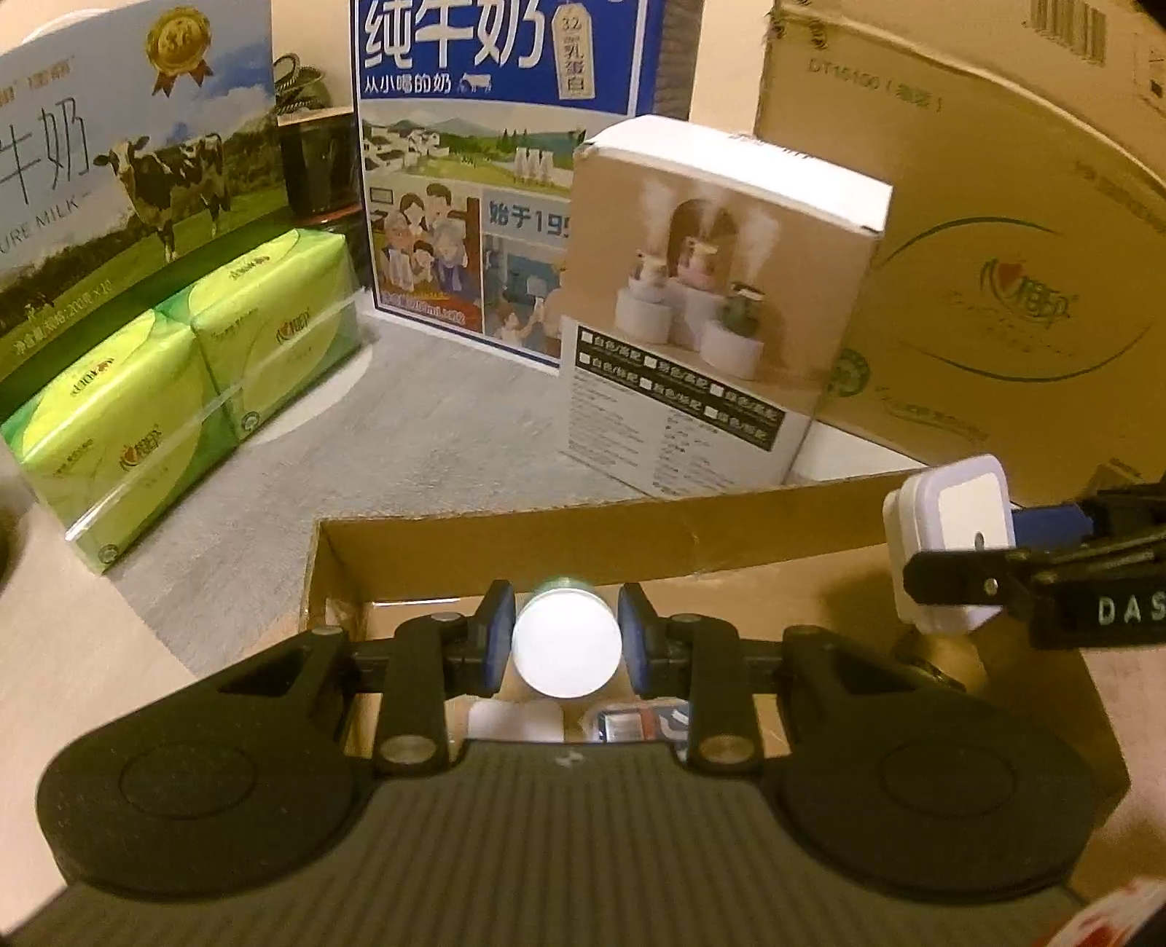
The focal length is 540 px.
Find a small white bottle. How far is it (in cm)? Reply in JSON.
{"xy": [567, 645], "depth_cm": 13.4}
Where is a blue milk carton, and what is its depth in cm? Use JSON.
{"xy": [496, 146], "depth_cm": 29.4}
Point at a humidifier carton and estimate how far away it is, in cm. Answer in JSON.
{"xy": [715, 307], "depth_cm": 21.6}
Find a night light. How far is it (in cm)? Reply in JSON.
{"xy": [948, 540], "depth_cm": 16.0}
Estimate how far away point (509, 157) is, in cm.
29.6
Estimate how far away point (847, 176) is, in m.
0.20
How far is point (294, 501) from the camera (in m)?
0.28
